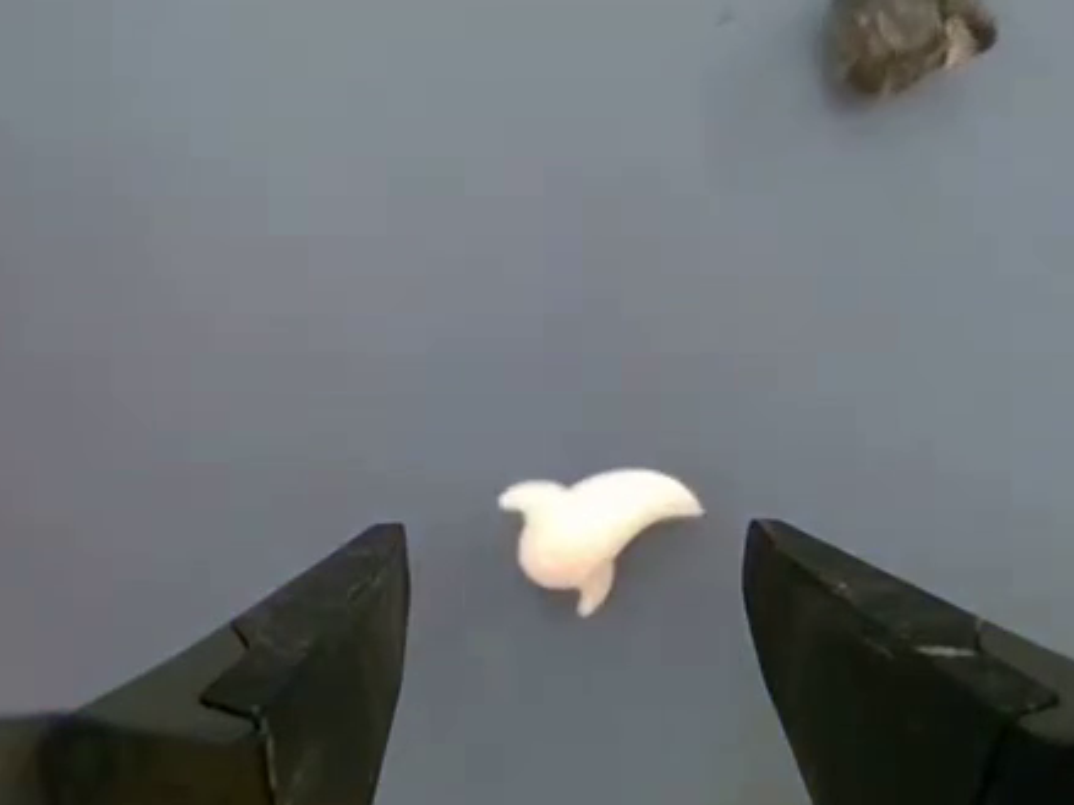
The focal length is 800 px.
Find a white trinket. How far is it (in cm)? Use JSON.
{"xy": [595, 529], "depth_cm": 13.6}
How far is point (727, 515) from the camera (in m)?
0.137
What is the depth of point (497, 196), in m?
0.138
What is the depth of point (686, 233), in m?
0.139
